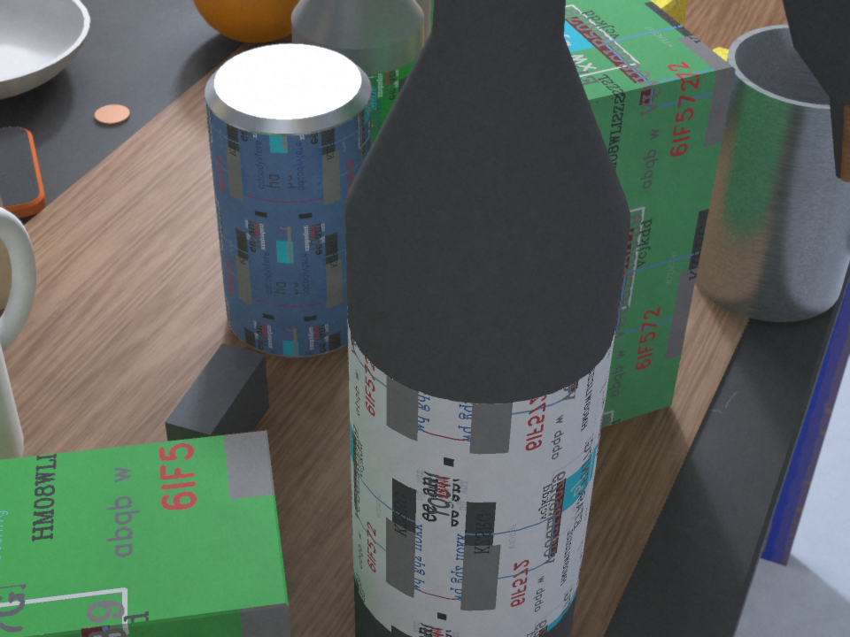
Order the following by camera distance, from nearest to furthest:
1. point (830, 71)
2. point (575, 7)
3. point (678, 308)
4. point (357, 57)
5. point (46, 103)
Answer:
point (830, 71) < point (575, 7) < point (678, 308) < point (357, 57) < point (46, 103)

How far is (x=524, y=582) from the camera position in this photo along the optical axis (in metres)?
0.405

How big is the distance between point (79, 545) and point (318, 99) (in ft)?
0.647

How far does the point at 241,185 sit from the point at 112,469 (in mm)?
137

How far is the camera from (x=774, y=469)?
1.790 feet

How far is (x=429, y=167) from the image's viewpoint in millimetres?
325

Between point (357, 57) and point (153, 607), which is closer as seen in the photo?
point (153, 607)

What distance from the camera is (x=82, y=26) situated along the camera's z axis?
0.767 m

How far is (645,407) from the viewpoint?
563mm

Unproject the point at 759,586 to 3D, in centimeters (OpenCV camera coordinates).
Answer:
(33.9, 27.2, 136.4)

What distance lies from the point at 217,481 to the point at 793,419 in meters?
0.257

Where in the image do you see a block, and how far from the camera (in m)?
(222, 397), 0.526 m

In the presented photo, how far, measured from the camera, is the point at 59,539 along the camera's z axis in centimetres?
42.3

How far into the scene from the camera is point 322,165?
0.523 m

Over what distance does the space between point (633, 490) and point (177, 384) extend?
0.197 meters

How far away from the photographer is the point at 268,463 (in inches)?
17.73

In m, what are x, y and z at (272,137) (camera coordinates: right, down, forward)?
(-0.058, -0.069, 0.511)

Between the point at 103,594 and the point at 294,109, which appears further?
the point at 294,109
